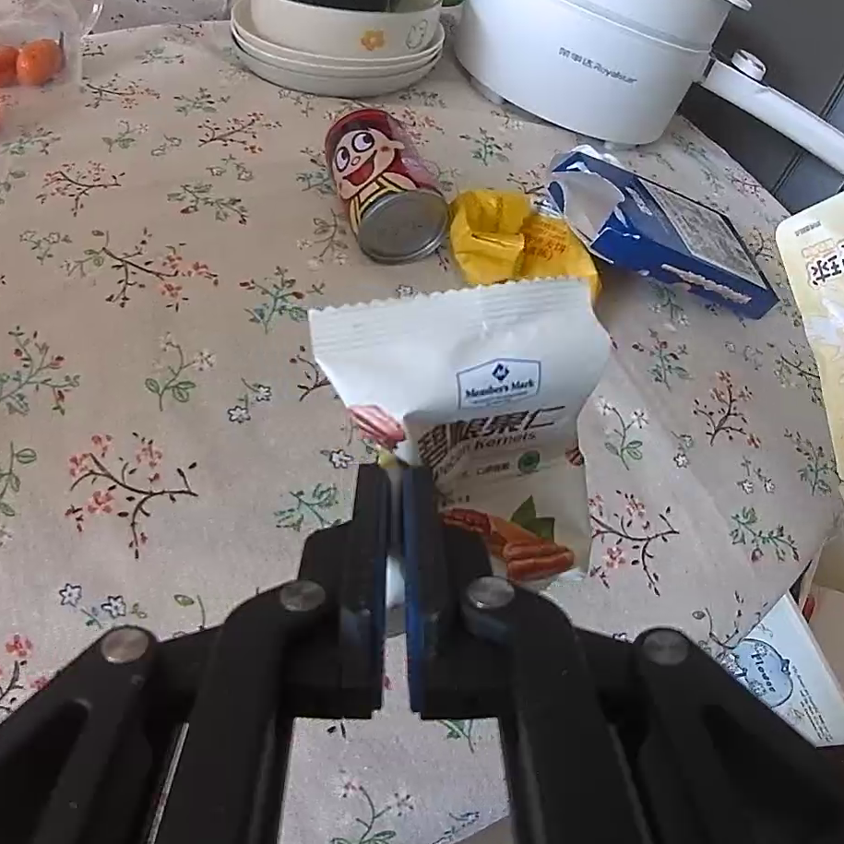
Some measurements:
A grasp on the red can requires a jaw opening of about 48 mm.
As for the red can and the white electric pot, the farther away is the white electric pot.
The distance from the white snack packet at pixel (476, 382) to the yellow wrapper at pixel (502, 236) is 175 mm.
